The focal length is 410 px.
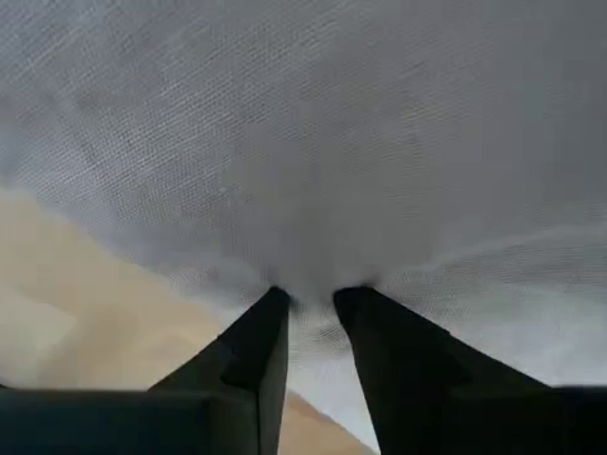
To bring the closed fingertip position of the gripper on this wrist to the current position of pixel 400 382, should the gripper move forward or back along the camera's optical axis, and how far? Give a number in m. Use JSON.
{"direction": "back", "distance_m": 0.039}

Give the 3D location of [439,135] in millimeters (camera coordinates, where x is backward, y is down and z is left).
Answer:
(-79, -17, -26)

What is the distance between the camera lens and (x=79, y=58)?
0.067 metres

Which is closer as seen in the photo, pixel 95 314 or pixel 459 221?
pixel 459 221

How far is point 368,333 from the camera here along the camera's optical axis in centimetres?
8.6

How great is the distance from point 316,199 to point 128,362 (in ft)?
0.340

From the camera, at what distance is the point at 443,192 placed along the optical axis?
0.089 m

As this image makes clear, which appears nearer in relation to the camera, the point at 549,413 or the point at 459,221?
the point at 549,413

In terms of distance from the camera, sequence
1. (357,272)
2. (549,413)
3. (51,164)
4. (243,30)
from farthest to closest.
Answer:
(357,272) → (51,164) → (243,30) → (549,413)

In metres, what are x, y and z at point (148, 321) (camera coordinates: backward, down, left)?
(-0.125, 0.029, 0.048)

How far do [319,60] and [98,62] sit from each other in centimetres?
3.7

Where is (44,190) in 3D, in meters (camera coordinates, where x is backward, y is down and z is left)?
(-0.089, -0.008, 0.059)

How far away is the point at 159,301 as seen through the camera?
116mm

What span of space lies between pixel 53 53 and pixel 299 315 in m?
0.083

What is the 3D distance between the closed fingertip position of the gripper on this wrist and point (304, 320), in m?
0.010

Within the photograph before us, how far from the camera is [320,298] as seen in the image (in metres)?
0.110

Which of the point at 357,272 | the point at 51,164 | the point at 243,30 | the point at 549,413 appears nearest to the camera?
the point at 549,413

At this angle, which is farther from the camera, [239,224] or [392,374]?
[239,224]

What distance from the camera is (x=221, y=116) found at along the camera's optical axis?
74 millimetres

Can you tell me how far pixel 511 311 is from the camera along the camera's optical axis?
0.112m

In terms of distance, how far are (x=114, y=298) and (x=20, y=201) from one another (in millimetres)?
38

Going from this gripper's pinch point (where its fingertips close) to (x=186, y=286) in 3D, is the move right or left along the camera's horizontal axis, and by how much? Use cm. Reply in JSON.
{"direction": "left", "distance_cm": 3.6}

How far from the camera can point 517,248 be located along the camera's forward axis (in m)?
0.099

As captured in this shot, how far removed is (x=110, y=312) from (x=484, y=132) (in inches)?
4.43

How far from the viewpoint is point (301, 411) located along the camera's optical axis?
16.1cm

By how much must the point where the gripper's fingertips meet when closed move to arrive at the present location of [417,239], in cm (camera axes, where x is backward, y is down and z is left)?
(1.1, -1.7, -2.3)

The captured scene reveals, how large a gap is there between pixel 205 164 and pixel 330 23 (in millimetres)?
36
